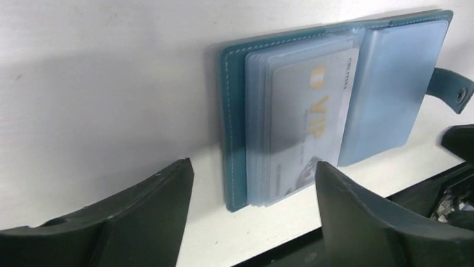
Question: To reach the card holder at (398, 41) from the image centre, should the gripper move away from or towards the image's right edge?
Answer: Towards.

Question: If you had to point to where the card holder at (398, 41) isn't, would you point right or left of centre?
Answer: Left.

